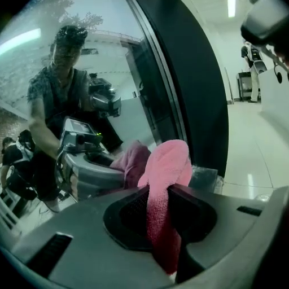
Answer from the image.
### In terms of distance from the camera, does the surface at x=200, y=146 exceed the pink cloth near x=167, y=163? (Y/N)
Y.

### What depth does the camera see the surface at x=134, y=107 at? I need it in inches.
Approx. 36 in.

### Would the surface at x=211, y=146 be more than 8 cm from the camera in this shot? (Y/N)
Y.

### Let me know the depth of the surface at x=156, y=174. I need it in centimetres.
Approx. 10 cm.

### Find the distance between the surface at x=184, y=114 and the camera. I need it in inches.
Approx. 7 in.

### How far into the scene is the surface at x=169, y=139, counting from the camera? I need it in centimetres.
Approx. 23 cm.

